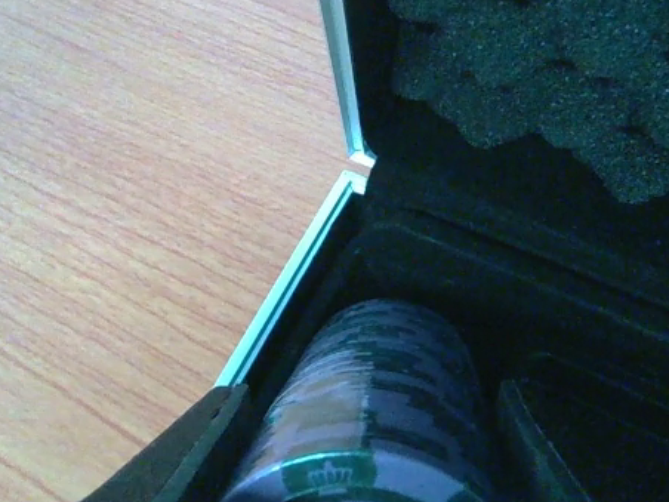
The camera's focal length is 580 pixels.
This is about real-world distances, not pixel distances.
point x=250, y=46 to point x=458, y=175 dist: 118 mm
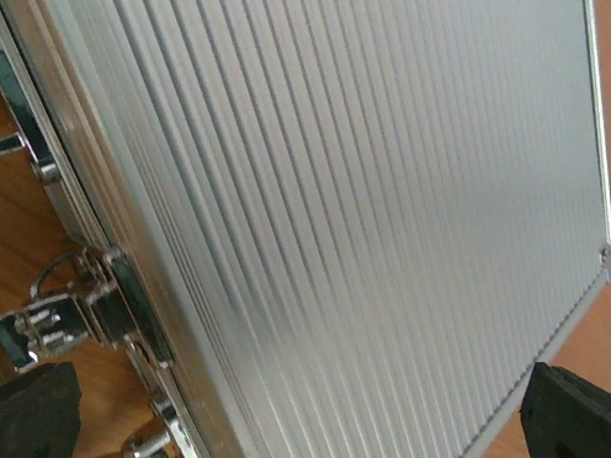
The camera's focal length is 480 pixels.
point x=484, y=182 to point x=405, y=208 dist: 38 mm
